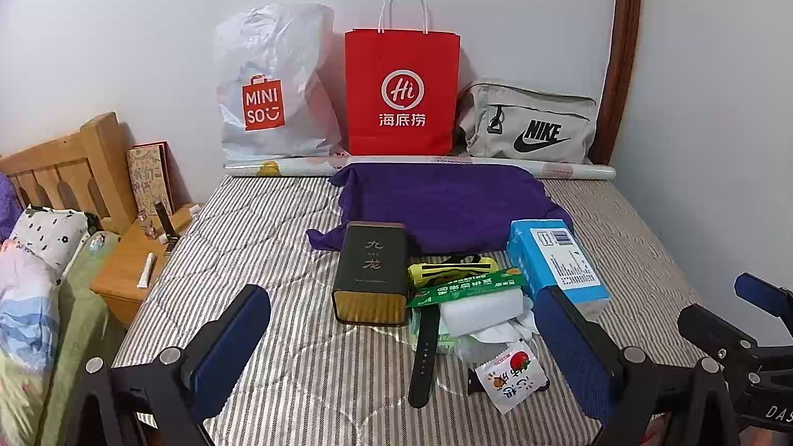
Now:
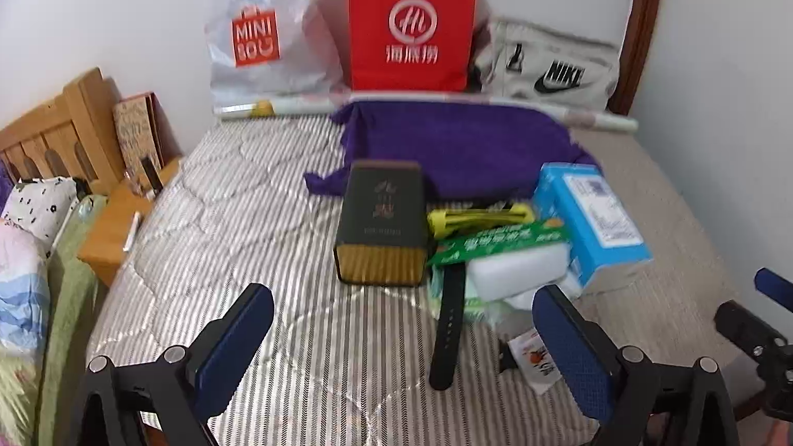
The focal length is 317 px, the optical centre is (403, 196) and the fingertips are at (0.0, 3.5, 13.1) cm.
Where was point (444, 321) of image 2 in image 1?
[420, 353]
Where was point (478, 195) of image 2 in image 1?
[453, 250]
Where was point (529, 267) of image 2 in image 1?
[490, 308]
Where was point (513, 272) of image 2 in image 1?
[477, 312]
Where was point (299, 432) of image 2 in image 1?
[300, 438]
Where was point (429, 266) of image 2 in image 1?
[409, 308]
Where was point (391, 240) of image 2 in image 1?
[379, 287]
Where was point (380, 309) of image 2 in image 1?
[370, 343]
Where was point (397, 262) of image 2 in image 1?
[384, 305]
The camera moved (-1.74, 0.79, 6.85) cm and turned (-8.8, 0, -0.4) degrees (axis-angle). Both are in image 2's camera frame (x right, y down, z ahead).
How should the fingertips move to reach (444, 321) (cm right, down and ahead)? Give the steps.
Match in image 1: (420, 353)
Lens distortion: small
With the camera's turn undone = (420, 353) rotated by (8.8, 0, 0.4) degrees = (418, 296)
Parallax in x = 418 - 444 = -26 px
Pixels from centre = 418 - 403 = 15 px
Depth = (focal length × move right - pixels from centre × move ahead) / parallax = (317 × (-1.74) - 15 × 6.85) / (-26) = (-551.58 - 102.75) / (-26) = -654.33 / (-26) = 25.2 cm
Right of the camera ≈ 3.5 cm
Down from the camera ≈ 10.6 cm
Offset = (right, down, depth) - fingertips = (3.5, 10.6, 25.2) - (0.0, 3.5, 13.1) = (3.5, 7.1, 12.1) cm
Is that point where the fingertips would close? no
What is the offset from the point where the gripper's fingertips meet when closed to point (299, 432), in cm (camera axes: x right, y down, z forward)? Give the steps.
Match in image 1: (300, 438)
Lens distortion: too large to triangulate
Depth ≈ 18.7 cm
Right of the camera ≈ -8.1 cm
Down from the camera ≈ 18.4 cm
Offset = (right, down, depth) - fingertips = (-8.1, 18.4, 18.7) - (0.0, 3.5, 13.1) = (-8.1, 14.9, 5.6) cm
Is that point where the fingertips would close? no
